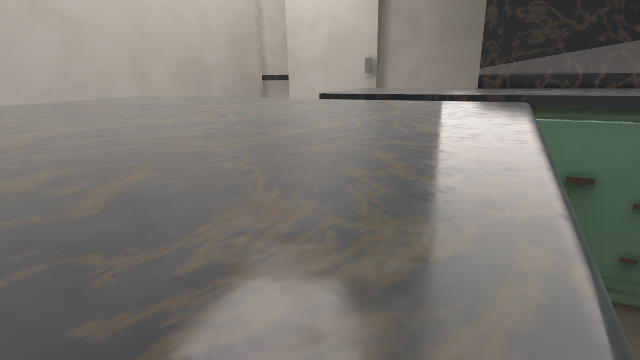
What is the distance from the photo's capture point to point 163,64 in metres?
2.528

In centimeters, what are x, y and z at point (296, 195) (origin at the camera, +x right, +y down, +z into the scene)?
(-2.1, 1.4, 31.9)

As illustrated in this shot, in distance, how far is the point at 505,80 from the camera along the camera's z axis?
6.660 ft

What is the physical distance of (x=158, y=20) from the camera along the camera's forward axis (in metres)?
2.452

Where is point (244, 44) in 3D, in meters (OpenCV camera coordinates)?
(-0.697, -1.251, 3.249)

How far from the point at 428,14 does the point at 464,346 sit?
116.97 inches

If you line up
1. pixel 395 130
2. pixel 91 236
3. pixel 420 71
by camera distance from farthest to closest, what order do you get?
pixel 420 71 → pixel 395 130 → pixel 91 236

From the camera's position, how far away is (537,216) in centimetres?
26.2

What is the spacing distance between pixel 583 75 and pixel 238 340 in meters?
2.312

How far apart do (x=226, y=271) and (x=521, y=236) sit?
18.9 cm

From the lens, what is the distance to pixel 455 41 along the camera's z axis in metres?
2.647

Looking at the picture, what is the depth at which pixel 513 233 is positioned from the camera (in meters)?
0.236

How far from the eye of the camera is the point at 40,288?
185 mm

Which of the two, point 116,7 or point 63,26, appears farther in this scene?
point 116,7

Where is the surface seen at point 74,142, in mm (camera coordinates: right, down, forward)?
(-423, -65, 606)

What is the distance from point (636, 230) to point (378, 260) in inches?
69.93

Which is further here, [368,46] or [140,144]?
[368,46]

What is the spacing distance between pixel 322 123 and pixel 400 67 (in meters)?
2.350

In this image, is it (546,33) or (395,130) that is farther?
(546,33)

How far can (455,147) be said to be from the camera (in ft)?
1.651

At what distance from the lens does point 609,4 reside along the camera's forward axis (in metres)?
1.738

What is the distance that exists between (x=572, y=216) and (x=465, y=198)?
8.0 cm

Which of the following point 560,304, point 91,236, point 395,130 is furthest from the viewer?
point 395,130
